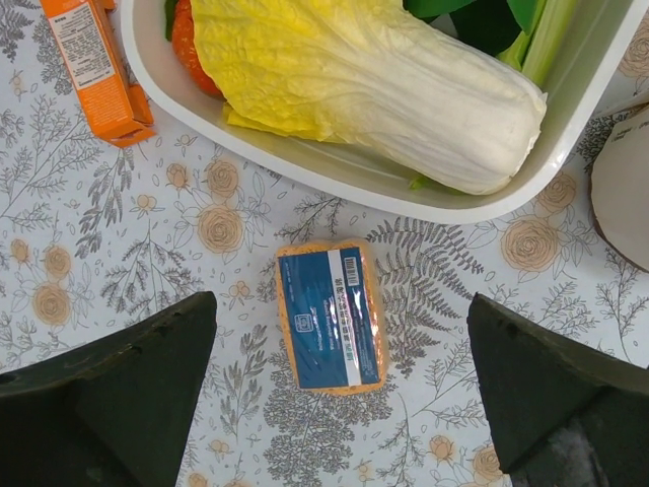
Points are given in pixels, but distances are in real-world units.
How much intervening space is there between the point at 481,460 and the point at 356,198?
238mm

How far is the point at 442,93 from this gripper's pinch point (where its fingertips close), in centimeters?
12.9

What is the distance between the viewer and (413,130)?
22.8 centimetres

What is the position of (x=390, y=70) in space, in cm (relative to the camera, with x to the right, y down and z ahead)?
(3.5, -8.9, 22.4)

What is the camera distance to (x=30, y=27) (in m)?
0.372

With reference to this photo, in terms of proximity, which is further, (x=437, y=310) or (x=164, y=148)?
(x=164, y=148)

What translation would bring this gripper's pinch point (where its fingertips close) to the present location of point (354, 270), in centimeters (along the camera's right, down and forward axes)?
(1.6, -0.2, 15.3)

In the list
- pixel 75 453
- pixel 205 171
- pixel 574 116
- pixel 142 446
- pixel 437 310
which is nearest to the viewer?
pixel 75 453

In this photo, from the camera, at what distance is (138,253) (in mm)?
377

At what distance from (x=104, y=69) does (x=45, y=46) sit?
0.089m

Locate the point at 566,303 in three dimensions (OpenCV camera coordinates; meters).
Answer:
(0.175, 0.044, 0.305)

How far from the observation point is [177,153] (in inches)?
14.07

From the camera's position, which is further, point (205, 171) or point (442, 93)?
point (205, 171)

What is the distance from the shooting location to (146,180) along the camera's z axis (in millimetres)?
367

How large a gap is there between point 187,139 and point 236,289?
0.127 metres

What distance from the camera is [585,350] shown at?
9.2 cm

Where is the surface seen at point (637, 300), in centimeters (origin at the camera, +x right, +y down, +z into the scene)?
(22.1, 4.0, 29.5)

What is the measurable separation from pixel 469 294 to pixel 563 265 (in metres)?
0.069

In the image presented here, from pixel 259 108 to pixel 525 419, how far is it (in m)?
0.215

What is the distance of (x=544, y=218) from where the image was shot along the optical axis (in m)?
0.302

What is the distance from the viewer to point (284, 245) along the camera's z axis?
0.347m

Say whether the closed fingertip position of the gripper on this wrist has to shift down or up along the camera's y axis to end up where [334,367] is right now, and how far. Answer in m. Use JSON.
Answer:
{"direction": "down", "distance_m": 0.069}

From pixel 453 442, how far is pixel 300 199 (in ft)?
0.744

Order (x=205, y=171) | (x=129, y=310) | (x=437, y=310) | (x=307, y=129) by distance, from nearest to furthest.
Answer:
1. (x=307, y=129)
2. (x=437, y=310)
3. (x=205, y=171)
4. (x=129, y=310)

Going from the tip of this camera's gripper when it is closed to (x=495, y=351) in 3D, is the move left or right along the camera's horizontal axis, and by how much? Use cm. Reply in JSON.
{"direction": "right", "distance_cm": 4.3}

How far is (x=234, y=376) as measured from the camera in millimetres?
372

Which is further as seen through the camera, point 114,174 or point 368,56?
point 114,174
